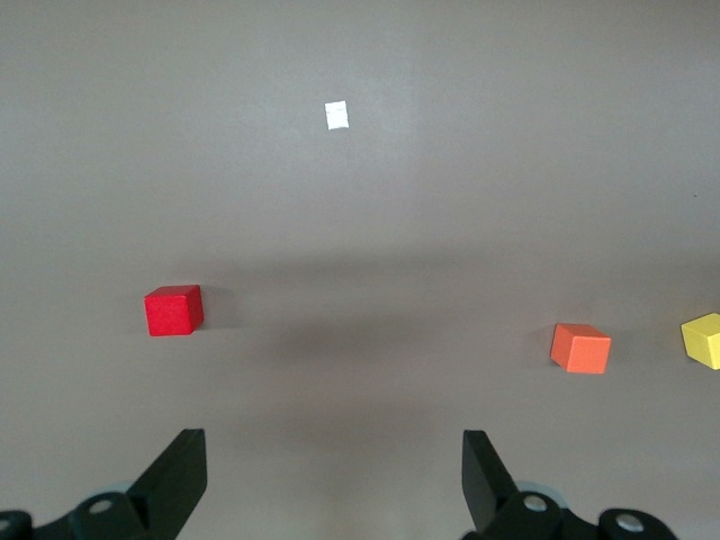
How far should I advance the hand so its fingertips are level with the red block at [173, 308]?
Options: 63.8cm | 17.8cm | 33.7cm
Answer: 33.7cm
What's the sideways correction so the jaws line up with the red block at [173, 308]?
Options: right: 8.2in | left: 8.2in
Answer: left: 8.2in
